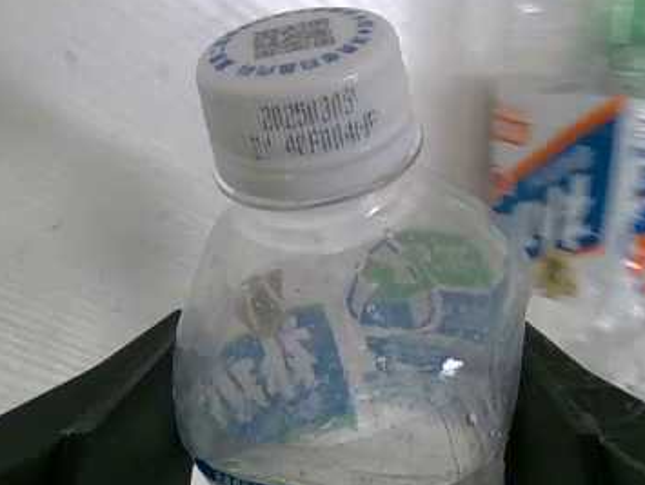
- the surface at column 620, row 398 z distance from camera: 93 mm
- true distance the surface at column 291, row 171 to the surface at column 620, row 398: 55 mm
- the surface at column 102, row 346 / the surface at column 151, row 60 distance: 86 mm
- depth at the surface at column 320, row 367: 107 mm
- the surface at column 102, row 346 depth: 220 mm
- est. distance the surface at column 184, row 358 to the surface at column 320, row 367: 27 mm
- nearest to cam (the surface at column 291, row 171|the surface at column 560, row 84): The surface at column 291, row 171
